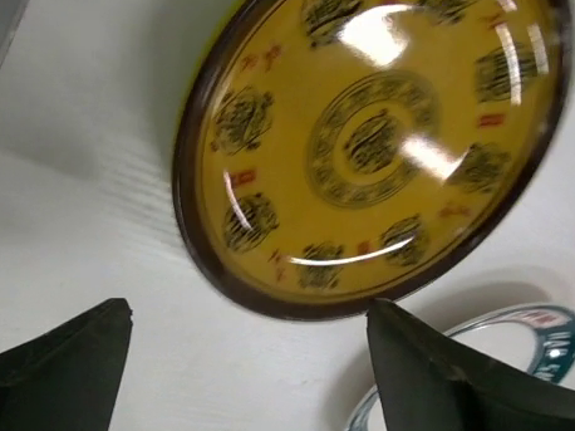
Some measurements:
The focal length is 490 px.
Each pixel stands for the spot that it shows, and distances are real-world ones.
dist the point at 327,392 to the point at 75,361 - 21cm
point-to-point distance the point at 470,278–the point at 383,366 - 16cm
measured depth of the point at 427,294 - 26cm
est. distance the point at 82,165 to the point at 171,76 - 4cm
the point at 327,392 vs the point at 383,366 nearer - the point at 383,366
